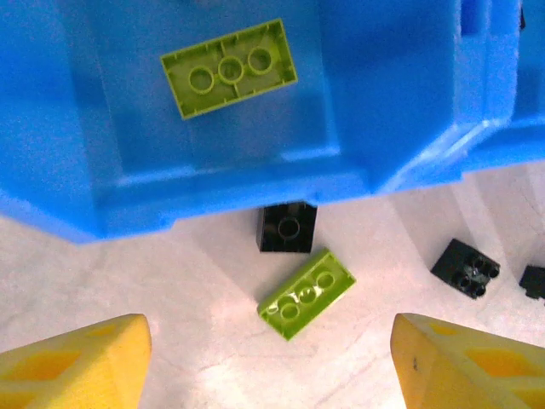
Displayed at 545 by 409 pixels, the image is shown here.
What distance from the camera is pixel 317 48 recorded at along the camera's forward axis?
19.5cm

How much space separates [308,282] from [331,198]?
8.5cm

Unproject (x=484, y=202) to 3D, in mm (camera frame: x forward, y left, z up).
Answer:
(245, -160, 2)

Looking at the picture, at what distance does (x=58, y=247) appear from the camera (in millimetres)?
201

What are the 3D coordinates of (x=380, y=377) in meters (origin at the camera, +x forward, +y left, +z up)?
(0.270, -0.092, -0.140)

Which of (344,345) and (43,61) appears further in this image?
(344,345)

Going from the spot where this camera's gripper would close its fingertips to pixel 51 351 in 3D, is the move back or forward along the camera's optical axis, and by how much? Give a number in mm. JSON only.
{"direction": "back", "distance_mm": 23}

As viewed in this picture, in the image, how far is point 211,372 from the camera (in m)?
0.24

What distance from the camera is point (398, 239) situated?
24.0 cm

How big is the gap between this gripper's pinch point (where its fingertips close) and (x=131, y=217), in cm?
8.8

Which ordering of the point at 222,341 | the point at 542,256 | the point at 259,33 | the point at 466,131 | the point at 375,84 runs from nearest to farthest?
the point at 466,131, the point at 375,84, the point at 259,33, the point at 222,341, the point at 542,256

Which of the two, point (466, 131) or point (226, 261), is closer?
point (466, 131)

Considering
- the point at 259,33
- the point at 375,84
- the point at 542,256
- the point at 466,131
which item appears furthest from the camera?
the point at 542,256

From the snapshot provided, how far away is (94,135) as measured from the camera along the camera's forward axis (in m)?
0.16

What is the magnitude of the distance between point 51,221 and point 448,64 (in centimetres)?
13.8

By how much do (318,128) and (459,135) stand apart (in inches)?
4.11

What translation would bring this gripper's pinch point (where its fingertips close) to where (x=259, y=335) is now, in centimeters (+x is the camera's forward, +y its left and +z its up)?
(14.8, 0.7, -5.8)

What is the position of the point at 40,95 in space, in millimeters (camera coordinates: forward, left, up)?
(114, 78, 38)

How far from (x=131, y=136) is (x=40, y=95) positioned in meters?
0.07

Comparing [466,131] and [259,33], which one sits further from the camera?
[259,33]

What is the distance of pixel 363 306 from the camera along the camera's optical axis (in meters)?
0.25

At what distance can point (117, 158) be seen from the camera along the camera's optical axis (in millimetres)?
188

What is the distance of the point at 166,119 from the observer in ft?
0.63

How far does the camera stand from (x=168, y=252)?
21.4 cm

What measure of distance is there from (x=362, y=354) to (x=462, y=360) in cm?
21.8

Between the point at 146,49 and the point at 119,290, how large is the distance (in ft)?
0.48

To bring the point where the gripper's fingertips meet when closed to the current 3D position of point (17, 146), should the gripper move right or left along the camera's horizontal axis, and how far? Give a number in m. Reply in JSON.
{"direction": "left", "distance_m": 0.073}
